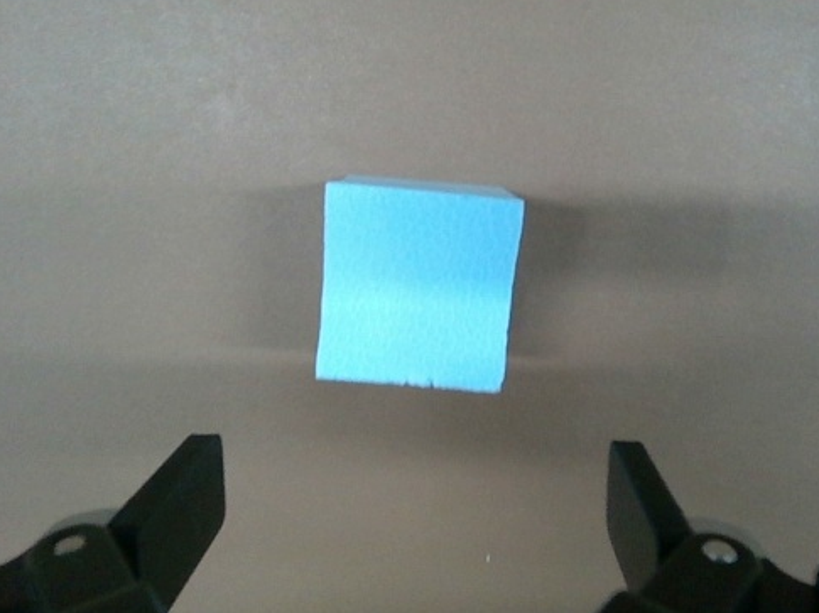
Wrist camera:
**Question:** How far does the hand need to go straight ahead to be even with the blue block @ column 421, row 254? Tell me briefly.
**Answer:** Approx. 3.6 cm.

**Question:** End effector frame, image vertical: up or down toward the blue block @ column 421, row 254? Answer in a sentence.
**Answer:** It's up.

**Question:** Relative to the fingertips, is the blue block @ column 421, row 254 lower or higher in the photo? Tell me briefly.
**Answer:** In the photo, the blue block @ column 421, row 254 appears higher than the fingertips.

